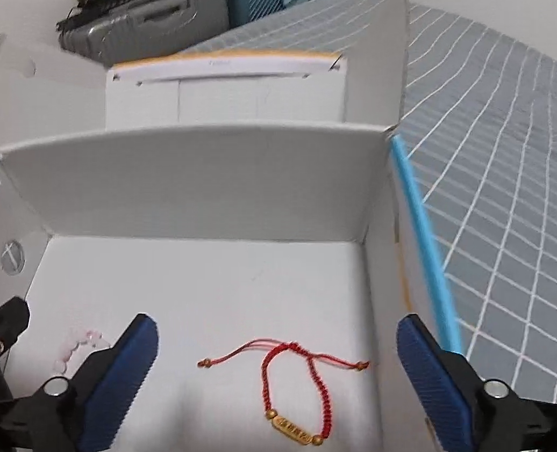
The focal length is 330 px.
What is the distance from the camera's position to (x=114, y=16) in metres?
0.603

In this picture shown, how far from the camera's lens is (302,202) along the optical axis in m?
0.256

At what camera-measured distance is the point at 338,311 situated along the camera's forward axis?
25.1 cm

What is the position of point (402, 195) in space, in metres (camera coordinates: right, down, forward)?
(0.070, -0.017, 0.179)

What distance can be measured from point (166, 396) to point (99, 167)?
182 millimetres

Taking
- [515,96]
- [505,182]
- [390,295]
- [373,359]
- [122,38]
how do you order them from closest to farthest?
[390,295] → [373,359] → [505,182] → [515,96] → [122,38]

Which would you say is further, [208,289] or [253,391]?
[208,289]

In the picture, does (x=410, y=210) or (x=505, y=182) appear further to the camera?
(x=505, y=182)

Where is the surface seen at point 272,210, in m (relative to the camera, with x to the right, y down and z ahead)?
(-0.005, -0.013, 0.265)

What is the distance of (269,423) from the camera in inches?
7.71

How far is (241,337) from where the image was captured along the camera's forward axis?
238 mm

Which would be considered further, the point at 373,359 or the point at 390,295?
the point at 373,359

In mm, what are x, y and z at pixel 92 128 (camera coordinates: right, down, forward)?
(-255, -135, 388)

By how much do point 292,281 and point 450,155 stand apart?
0.969 ft

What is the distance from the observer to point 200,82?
41.2 centimetres

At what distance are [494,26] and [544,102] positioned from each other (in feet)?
1.356

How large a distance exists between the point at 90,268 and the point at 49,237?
77 millimetres

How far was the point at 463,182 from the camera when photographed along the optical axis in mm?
364

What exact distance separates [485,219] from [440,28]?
2.525 feet

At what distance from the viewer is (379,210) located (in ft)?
0.770

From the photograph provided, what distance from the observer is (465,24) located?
78.2 centimetres

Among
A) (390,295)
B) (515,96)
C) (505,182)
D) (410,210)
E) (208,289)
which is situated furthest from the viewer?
(515,96)

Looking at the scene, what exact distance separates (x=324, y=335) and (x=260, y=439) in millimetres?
91
